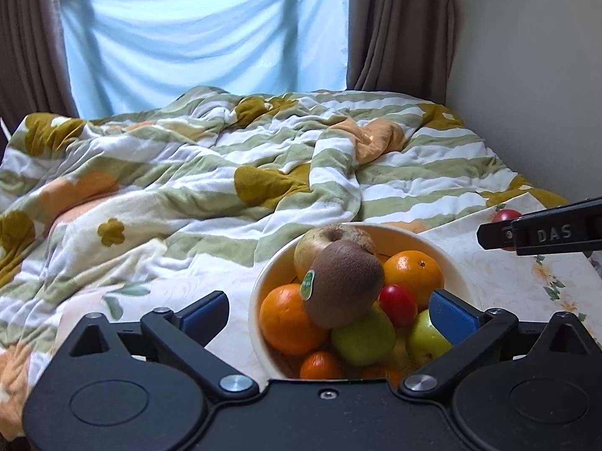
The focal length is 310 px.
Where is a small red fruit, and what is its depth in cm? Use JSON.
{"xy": [398, 304], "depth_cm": 22.3}
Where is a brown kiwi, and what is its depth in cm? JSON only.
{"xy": [343, 286], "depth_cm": 19.7}
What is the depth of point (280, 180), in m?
0.66
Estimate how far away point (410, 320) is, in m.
0.22
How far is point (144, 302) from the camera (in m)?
0.27
